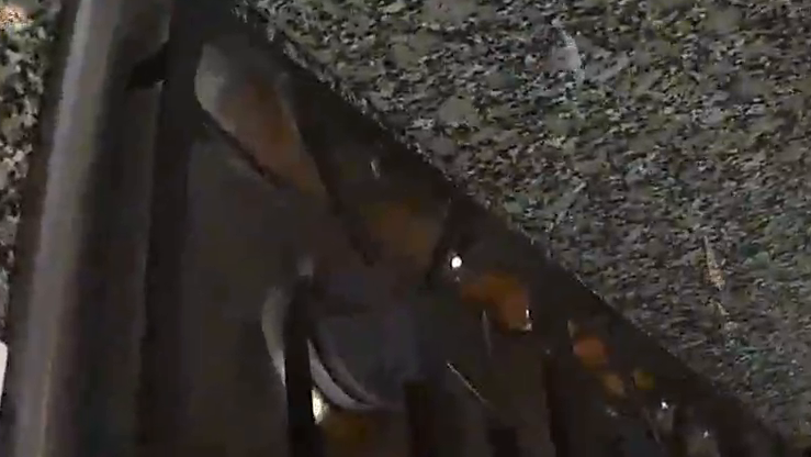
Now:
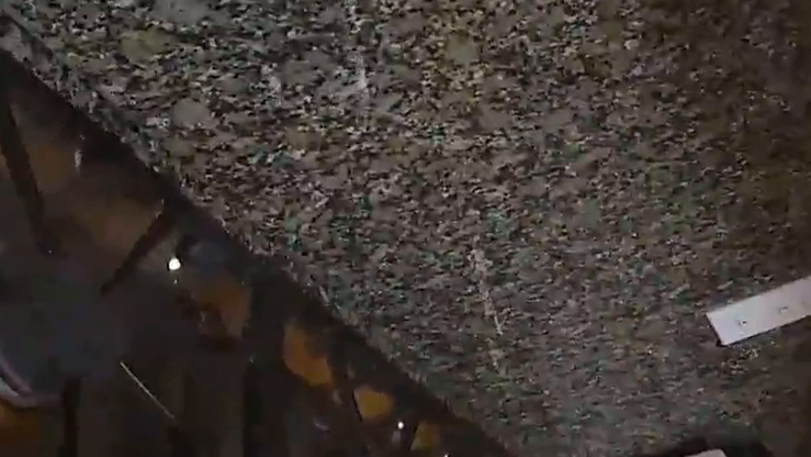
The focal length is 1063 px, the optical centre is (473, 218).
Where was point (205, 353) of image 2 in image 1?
[500, 348]
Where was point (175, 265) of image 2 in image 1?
[457, 263]
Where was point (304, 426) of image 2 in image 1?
[598, 413]
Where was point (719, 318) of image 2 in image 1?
out of view
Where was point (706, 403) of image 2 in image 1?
out of view
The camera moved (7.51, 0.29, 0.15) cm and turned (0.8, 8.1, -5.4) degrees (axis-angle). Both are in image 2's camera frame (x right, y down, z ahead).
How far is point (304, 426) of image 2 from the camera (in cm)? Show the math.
Match in image 1: (598, 413)
Lens distortion: small
Corrected for the turn = (598, 413) rotated by (-0.8, -8.1, 5.4) degrees = (428, 431)
Parallax in x = 428 − 304 = 124 px
Pixels from centre = 428 − 473 = -45 px
Depth = (focal length × move right − pixels from centre × move ahead) ÷ parallax = (1063 × 7.51 − (-45) × 0.15) ÷ 124 = (7983.13 − (-6.75)) ÷ 124 = 7989.88 ÷ 124 = 64.4 cm
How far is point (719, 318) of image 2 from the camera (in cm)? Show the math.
Match in image 1: out of view, so can't triangulate
Depth by eye ≈ 96.4 cm
